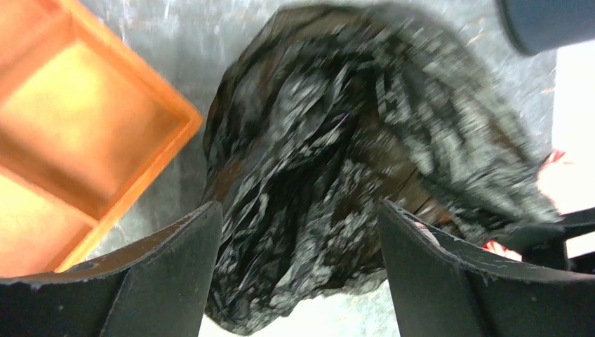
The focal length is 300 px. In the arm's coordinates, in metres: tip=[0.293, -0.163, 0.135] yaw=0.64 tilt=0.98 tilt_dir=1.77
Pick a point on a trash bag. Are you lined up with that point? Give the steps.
Trash bag: pixel (360, 115)
Where the gripper would land if lowered vertically: (220, 188)
Gap right in the picture ~ 0.052 m
Gap up in the picture ~ 0.050 m
Picture right, in the arm's axes = (cos(yaw), sin(yaw)) = (cos(0.64), sin(0.64)) = (0.802, 0.597)
Picture up, in the arm's axes = (-sin(yaw), cos(yaw)) = (-0.597, 0.802)
Move = gap right * picture right + gap up * picture up = 0.052 * (0.802, 0.597) + 0.050 * (-0.597, 0.802) = (0.012, 0.071) m
New position = tip + move = (0.293, -0.163) + (0.012, 0.071) = (0.305, -0.092) m
Distance to move = sqrt(0.012**2 + 0.071**2) = 0.072 m
Lined up (within 0.02 m)? 0.072 >= 0.02, so no
